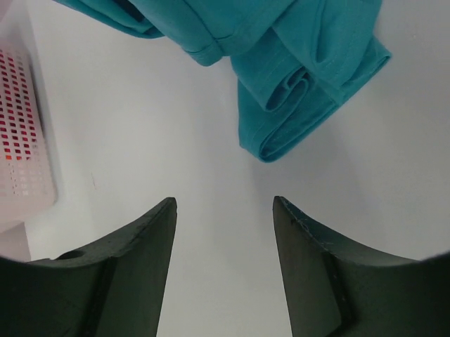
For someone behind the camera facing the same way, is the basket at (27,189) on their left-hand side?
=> Yes
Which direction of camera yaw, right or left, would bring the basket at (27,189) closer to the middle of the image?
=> Left
